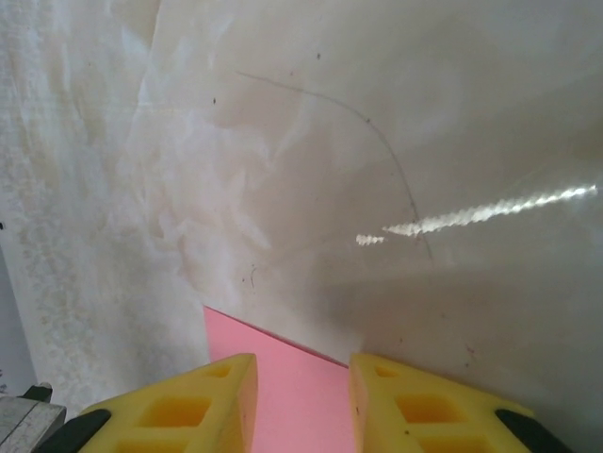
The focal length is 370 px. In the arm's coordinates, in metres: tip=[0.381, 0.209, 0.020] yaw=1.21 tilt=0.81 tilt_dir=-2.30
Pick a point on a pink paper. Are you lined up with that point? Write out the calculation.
Pink paper: at (304, 415)
Where the gripper would land if lowered vertically: (331, 354)
Gap right in the picture ≈ -0.011 m
Gap up in the picture ≈ -0.025 m
Picture right, in the arm's axes = (cos(yaw), sin(yaw)) = (cos(1.21), sin(1.21)) = (0.353, 0.936)
Picture up, in the arm's axes = (-sin(yaw), cos(yaw)) = (-0.936, 0.353)
Move = gap right * picture right + gap up * picture up = -0.011 * (0.353, 0.936) + (-0.025) * (-0.936, 0.353) = (0.020, -0.019) m
Goal = tip + move = (0.381, 0.209) + (0.020, -0.019) = (0.401, 0.190) m
Distance to move = sqrt(0.020^2 + (-0.019)^2) = 0.028 m
Lined up (within 0.02 m)? 0.028 >= 0.02, so no
